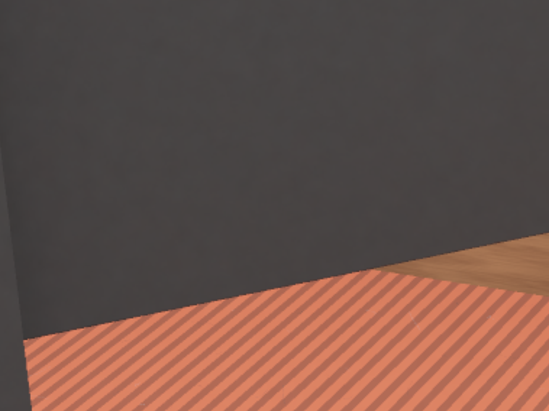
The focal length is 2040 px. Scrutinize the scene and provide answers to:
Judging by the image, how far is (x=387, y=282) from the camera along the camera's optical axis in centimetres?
102.0

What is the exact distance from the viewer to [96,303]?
694mm

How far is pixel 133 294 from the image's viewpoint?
0.697m

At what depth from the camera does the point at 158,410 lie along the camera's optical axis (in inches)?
35.70

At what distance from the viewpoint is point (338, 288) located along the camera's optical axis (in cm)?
101.7

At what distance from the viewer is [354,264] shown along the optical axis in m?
0.723

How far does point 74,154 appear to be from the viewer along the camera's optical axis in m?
0.673

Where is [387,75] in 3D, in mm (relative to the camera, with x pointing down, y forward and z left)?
(-45, 703, -39)

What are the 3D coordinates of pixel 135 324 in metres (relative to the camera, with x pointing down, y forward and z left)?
(0.058, 0.992, 0.068)

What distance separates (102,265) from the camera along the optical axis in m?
0.690

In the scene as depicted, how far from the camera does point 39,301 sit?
27.02 inches
